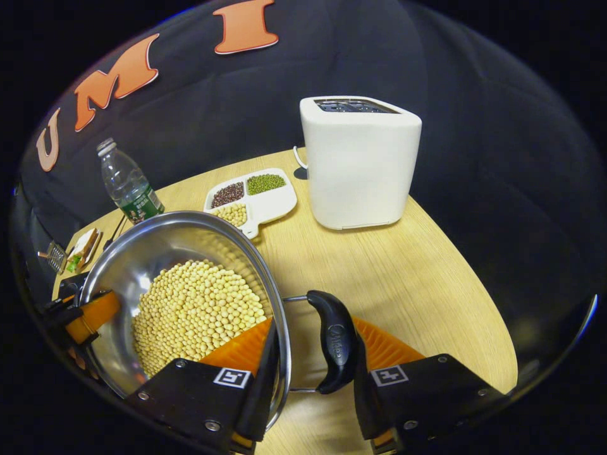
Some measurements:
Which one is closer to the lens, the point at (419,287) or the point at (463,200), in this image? point at (419,287)
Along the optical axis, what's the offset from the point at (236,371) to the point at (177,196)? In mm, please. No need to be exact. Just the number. 351
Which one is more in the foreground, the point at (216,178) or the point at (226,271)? point at (226,271)
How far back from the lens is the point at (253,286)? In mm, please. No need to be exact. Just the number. 178
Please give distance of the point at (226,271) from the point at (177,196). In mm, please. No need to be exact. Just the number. 335
